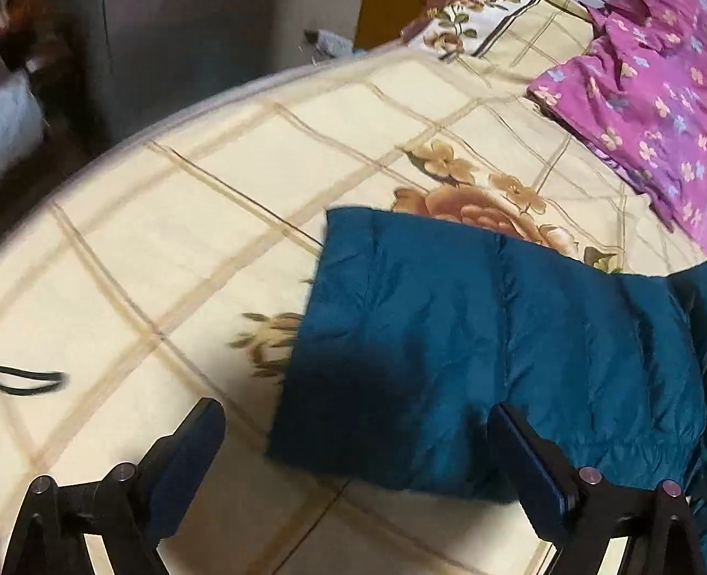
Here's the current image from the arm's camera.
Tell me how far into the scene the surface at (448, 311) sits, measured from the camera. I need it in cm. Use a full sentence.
Relative to the camera, the surface at (448, 311) sits at a depth of 14.4 cm.
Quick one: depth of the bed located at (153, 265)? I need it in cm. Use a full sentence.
Looking through the camera, the bed located at (153, 265) is about 16.1 cm away.
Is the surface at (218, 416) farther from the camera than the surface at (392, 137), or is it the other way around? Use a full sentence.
Of the pair the surface at (218, 416) and the surface at (392, 137), the one farther out is the surface at (392, 137).
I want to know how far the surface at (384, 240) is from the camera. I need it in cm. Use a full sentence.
In camera coordinates, the surface at (384, 240) has a depth of 16.6 cm.
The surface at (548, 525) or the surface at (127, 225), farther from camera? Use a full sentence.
Comparing the surface at (127, 225) and the surface at (548, 525), the more distant object is the surface at (127, 225).
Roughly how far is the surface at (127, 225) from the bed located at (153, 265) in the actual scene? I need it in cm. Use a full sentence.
A straight line from the surface at (127, 225) to the bed located at (153, 265) would be 4.3 cm long.
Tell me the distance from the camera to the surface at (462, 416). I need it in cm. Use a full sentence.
The camera's distance to the surface at (462, 416) comes out to 12.1 cm.
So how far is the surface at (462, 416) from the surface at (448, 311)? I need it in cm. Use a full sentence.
distance from the surface at (462, 416) to the surface at (448, 311) is roughly 4.6 cm
